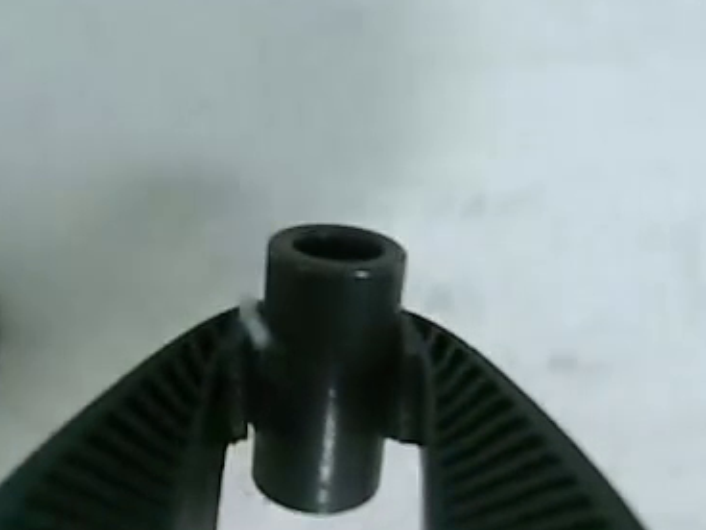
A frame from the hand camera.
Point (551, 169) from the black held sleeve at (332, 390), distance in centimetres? 4.7 cm
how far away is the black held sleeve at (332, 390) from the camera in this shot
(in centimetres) 11.4 cm
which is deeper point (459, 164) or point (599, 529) Point (459, 164)
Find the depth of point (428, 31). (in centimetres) 12.2 cm
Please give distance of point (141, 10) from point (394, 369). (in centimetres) 6.2 cm
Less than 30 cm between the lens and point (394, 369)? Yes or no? Yes
